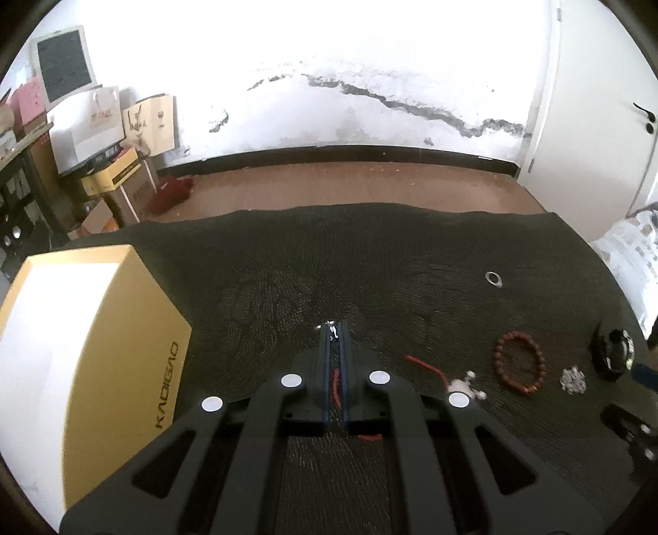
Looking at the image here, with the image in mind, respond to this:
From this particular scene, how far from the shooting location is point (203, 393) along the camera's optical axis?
0.171 m

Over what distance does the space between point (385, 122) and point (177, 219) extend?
1.235m

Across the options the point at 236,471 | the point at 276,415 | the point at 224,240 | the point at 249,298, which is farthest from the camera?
the point at 224,240

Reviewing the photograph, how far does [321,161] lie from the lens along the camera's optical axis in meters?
1.401

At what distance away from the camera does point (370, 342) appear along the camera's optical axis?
20.6 centimetres

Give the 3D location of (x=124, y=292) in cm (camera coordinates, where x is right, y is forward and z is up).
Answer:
(-12.8, 11.8, -1.6)

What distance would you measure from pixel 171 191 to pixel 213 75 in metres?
0.679

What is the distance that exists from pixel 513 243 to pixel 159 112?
1.572m

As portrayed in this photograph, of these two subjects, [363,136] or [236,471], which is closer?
[236,471]

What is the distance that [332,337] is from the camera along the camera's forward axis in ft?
0.362

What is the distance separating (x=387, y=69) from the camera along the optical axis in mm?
1007

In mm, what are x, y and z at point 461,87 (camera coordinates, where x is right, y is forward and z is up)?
(759, 1038, 1040)

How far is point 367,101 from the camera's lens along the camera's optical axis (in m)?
1.149

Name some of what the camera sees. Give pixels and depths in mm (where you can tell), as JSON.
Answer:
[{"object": "small silver pendant", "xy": [335, 333], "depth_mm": 113}, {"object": "monitor", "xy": [66, 65]}, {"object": "yellow box", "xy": [82, 329]}]

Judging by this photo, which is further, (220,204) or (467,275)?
(220,204)

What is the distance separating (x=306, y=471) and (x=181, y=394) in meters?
0.119

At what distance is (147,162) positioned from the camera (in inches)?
40.07

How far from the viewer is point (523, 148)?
4.059ft
